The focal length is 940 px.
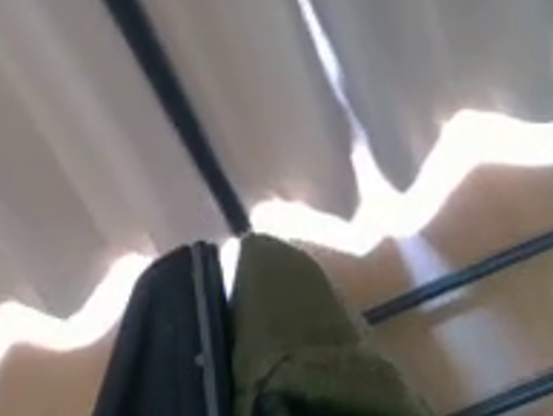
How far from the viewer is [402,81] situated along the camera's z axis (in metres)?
1.14

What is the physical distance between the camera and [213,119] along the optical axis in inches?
44.57

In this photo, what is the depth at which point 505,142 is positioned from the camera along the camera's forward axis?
4.075 feet

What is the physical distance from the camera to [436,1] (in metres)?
1.09

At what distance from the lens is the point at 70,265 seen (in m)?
1.22

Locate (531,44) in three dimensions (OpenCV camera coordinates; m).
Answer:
(0.281, -0.182, 1.144)

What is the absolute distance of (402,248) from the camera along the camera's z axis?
121.2 centimetres

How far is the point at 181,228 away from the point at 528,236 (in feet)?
1.36

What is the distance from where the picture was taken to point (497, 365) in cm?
107.8

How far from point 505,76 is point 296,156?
0.853 ft

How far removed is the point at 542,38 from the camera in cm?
114.1

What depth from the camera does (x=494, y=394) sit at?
3.465 ft

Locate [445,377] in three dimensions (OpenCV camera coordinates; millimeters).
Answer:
(186, 191, 1086)

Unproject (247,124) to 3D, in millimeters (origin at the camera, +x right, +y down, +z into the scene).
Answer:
(-39, -98, 1144)

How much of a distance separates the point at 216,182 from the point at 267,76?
0.32 meters
